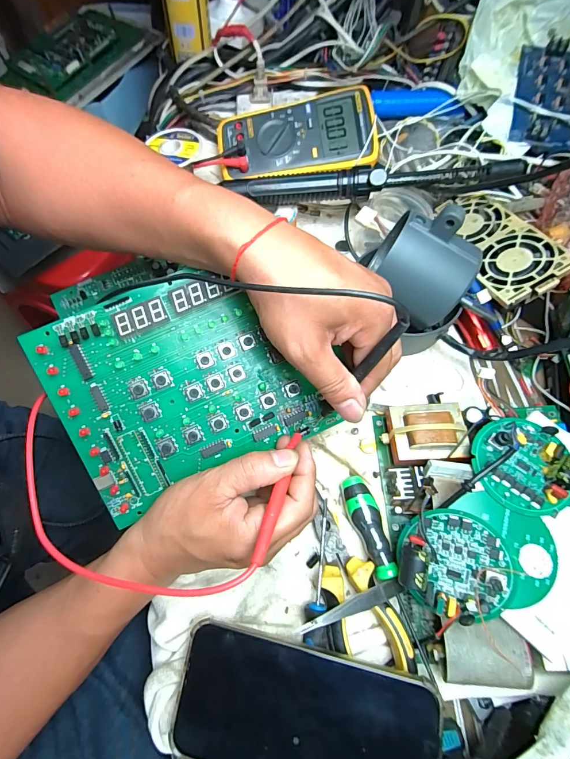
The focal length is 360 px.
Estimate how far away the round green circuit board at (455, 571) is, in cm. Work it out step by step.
Edge pixels: (397, 562), (511, 563)
Actual size ~ 7.8 cm
Size in the image = sqrt((511 - 397)**2 + (563 - 562)**2) = 114 px
Distance from the camera = focal length * actual size / size in the image = 360 * 7.8 / 114 = 24.6 cm
